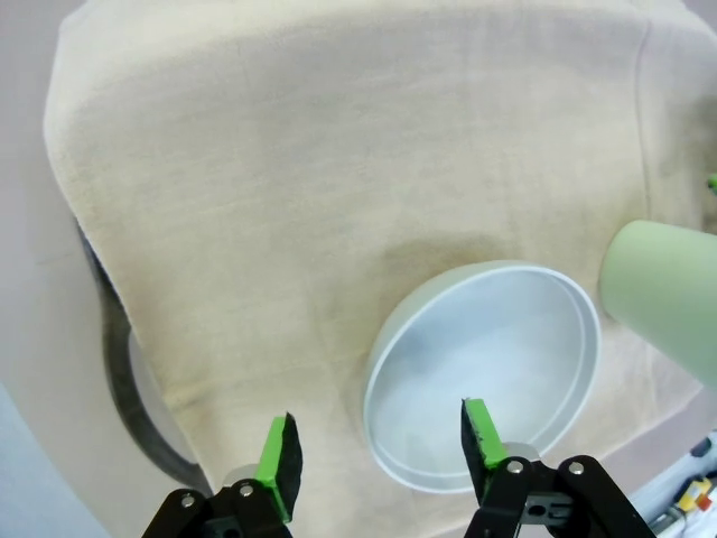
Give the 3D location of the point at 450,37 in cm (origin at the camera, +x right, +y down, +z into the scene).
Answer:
(4.3, -10.4, 15.2)

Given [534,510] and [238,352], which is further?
[238,352]

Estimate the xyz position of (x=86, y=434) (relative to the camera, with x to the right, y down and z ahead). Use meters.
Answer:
(-0.146, 0.086, 0.179)

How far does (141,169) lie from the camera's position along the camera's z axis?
14.4 cm

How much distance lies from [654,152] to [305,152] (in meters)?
0.224

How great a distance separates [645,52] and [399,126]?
0.184 metres

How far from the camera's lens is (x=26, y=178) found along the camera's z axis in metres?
0.132

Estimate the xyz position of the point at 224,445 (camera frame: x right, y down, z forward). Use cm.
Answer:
(-6.8, 8.9, 19.7)

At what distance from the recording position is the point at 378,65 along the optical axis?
5.99 inches

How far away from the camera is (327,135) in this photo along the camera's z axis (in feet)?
0.519

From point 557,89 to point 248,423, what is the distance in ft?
0.772

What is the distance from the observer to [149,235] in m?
0.155

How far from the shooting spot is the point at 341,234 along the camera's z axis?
176mm

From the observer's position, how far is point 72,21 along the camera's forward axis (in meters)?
0.115

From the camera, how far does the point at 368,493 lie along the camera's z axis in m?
0.229

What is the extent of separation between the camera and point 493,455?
0.331 feet

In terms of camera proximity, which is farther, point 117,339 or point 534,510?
point 117,339

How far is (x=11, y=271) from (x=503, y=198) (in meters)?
0.240

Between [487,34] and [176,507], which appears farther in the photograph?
[487,34]

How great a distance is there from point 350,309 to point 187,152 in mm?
100

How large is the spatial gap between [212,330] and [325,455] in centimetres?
9.6
